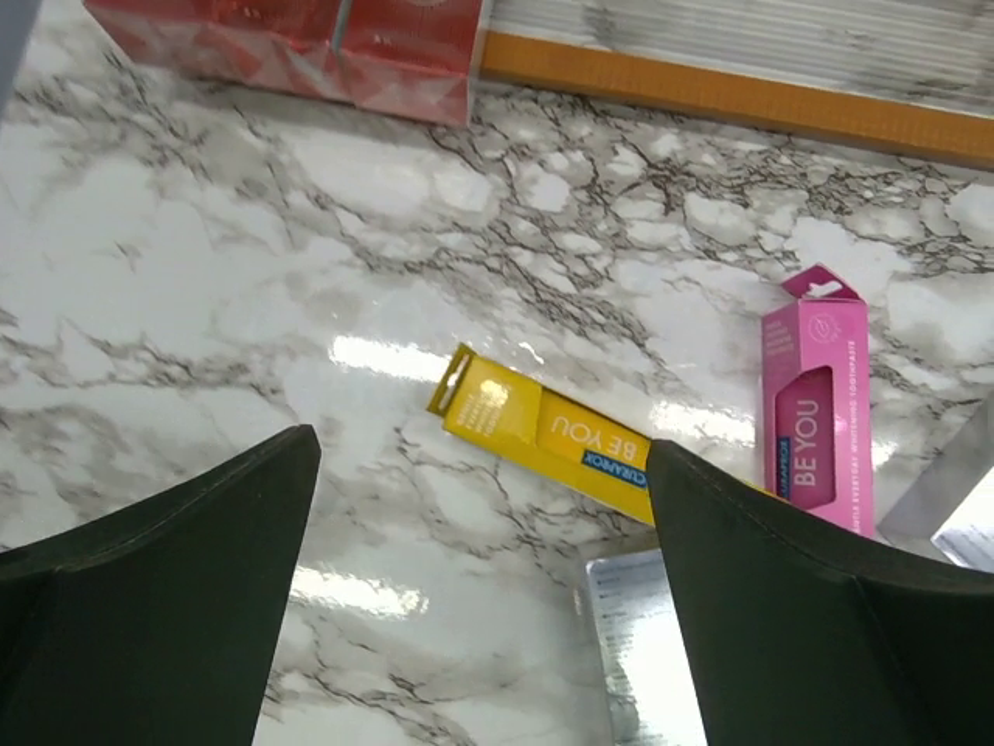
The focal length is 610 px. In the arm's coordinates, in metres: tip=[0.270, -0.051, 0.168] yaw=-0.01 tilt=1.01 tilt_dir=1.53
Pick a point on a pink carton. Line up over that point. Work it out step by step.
Pink carton: at (816, 348)
Where the gripper would land: (475, 459)
Error right in the image: about 0.154 m
Error up in the image: about 0.049 m
Image right, in the arm's axes = (cos(yaw), sin(yaw)) = (cos(-0.01), sin(-0.01)) = (1.000, -0.010)
Image up, in the arm's axes = (-sin(yaw), cos(yaw)) = (0.010, 1.000)
Move = error right * image right + error up * image up = 0.154 * (1.000, -0.010) + 0.049 * (0.010, 1.000) = (0.154, 0.047) m
Target = tip + move = (0.270, -0.051) + (0.154, 0.047) = (0.424, -0.004) m
Length of the move = sqrt(0.154^2 + 0.047^2) = 0.161 m
Lined up before the move (within 0.02 m)? 0.161 >= 0.02, so no
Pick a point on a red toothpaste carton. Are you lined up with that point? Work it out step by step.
Red toothpaste carton: at (409, 50)
Where the gripper would land: (475, 459)
Error right in the image: about -0.029 m
Error up in the image: about 0.172 m
Image right, in the arm's axes = (cos(yaw), sin(yaw)) = (cos(-0.01), sin(-0.01)) = (1.000, -0.010)
Image up, in the arm's axes = (-sin(yaw), cos(yaw)) = (0.010, 1.000)
Move = error right * image right + error up * image up = -0.029 * (1.000, -0.010) + 0.172 * (0.010, 1.000) = (-0.027, 0.172) m
Target = tip + move = (0.270, -0.051) + (-0.027, 0.172) = (0.243, 0.121) m
Length of the move = sqrt((-0.027)^2 + 0.172^2) = 0.174 m
Lined up (within 0.02 m)? 0.174 >= 0.02, so no
